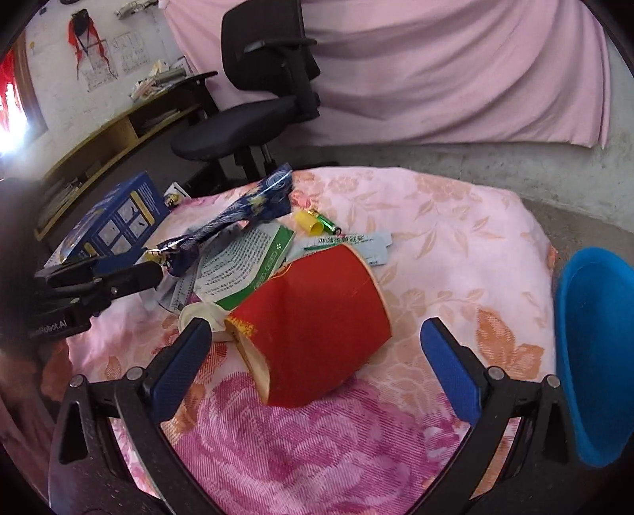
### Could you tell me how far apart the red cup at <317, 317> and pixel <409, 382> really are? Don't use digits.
six centimetres

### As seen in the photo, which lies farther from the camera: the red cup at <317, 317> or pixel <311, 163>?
pixel <311, 163>

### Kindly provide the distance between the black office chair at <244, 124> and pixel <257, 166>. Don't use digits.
eighty-five centimetres

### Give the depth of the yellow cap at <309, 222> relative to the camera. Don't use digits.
twenty-three centimetres

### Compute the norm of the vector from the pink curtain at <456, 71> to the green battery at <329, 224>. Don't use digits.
eighty-five centimetres

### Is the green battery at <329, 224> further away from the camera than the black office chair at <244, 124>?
no

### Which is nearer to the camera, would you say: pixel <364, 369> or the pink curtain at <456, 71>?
pixel <364, 369>

